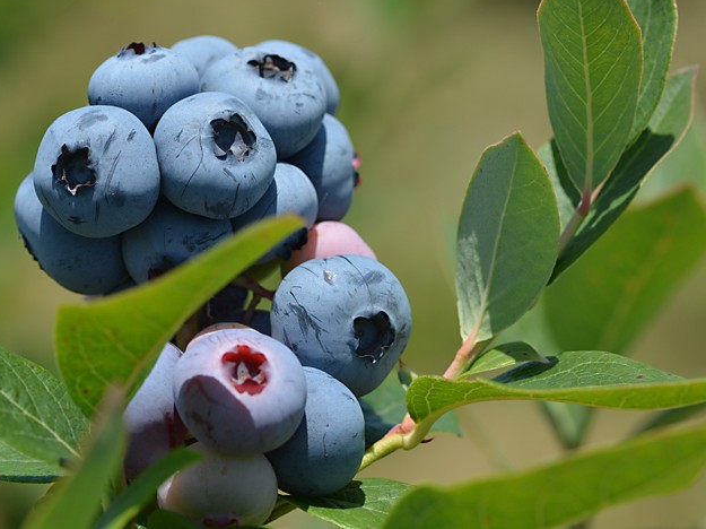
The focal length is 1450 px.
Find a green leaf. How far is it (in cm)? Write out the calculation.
Position in the image: (149, 313)
Edges: (63, 374), (294, 216)
Span in the image = √((294 − 63)² + (374 − 216)²) = 280 px
Real span ≈ 2.8 cm
Depth = focal length × real span ÷ span in the image = 1450 × 2.8 ÷ 280 = 14.5 cm
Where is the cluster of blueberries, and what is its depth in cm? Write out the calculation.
Position in the image: (191, 199)
Edges: (157, 46), (299, 494)
Span in the image = √((299 − 157)² + (494 − 46)²) = 470 px
Real span ≈ 5.5 cm
Depth = focal length × real span ÷ span in the image = 1450 × 5.5 ÷ 470 = 17.0 cm
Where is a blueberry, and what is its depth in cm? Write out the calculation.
Position in the image: (343, 318)
Edges: (284, 278), (400, 355)
Span in the image = √((400 − 284)² + (355 − 278)²) = 139 px
Real span ≈ 1.6 cm
Depth = focal length × real span ÷ span in the image = 1450 × 1.6 ÷ 139 = 16.7 cm
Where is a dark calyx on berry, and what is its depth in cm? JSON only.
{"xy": [73, 168], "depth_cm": 16.8}
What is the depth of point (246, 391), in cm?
15.8
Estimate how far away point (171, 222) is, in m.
0.17
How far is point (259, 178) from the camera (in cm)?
17.0
